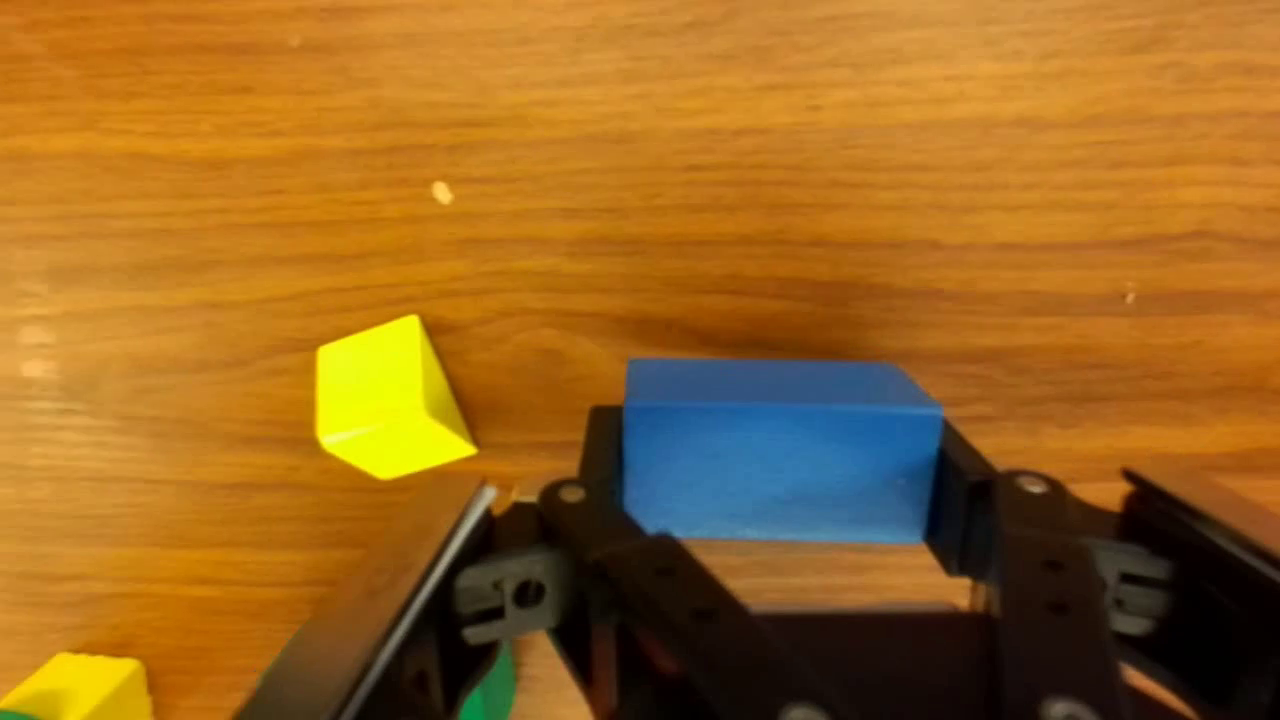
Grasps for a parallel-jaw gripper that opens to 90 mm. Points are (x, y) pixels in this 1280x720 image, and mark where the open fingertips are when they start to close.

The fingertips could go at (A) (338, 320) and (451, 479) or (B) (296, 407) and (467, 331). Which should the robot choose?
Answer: B

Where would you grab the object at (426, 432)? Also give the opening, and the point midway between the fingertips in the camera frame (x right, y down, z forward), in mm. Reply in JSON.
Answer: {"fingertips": [[312, 431], [483, 371]], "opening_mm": 51, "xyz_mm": [-66, 10, 194]}

